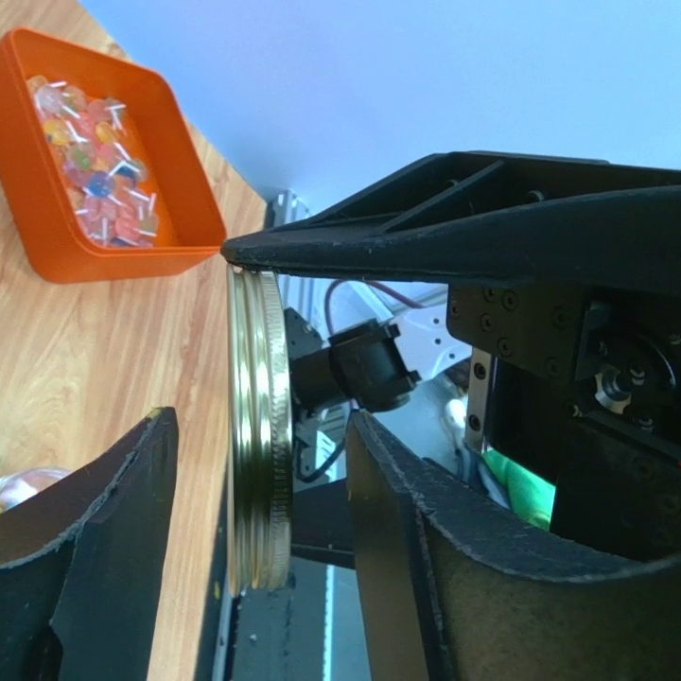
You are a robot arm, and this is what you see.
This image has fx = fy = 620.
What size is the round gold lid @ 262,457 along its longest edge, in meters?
Approximately 0.073 meters.
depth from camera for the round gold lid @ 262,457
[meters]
Approximately 0.123 meters.
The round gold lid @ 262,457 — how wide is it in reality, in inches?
Approximately 0.5 inches.
